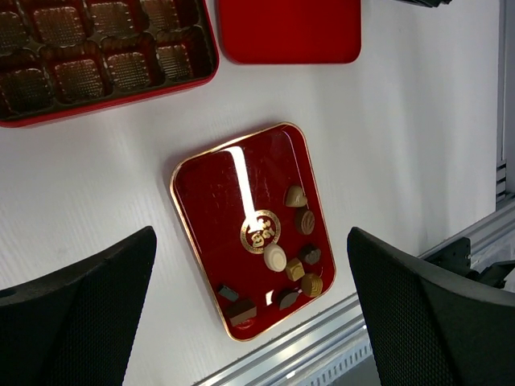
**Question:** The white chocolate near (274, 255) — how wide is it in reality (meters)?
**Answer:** 0.027

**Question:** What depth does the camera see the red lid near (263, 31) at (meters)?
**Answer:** 0.341

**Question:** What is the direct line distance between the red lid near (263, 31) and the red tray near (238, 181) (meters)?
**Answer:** 0.166

